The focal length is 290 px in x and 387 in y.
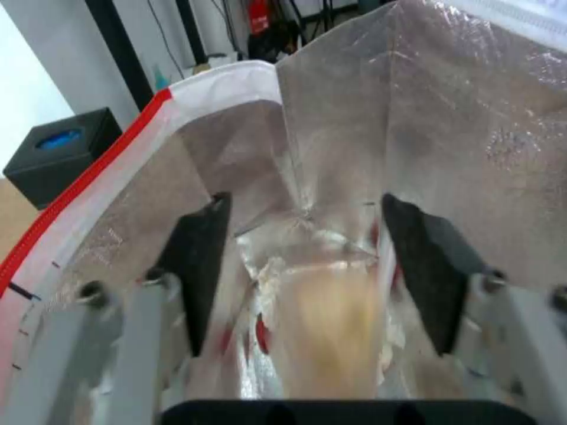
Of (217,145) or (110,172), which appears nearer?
(110,172)

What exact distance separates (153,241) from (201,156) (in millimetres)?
66

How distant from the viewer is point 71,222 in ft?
0.59

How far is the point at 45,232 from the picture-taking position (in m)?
0.17

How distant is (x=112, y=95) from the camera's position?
791 millimetres

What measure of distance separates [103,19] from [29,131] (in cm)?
26.7

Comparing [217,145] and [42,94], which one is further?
[42,94]

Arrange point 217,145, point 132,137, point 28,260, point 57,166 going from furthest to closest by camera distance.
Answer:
point 57,166, point 217,145, point 132,137, point 28,260

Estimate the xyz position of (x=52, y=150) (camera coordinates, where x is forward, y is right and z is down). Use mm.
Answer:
(621, -502, -107)

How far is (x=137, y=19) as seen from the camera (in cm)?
91.5

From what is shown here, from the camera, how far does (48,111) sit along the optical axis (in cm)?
66.3

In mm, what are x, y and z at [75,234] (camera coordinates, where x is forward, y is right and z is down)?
(184, -133, 9)

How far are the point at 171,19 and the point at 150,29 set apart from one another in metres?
0.21

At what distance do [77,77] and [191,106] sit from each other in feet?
2.15

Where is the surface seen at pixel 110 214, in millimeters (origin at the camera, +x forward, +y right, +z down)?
(201, -121, 0)

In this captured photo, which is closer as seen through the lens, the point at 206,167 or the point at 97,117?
the point at 206,167

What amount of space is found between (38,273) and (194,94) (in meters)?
0.13

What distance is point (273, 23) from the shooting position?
2.46 metres

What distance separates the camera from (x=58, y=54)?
2.096 ft

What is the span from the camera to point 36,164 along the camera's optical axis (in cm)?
60.2

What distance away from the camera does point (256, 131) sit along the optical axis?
24.8 centimetres

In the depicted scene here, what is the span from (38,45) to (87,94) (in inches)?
4.90

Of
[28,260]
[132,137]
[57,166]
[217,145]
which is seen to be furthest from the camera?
[57,166]
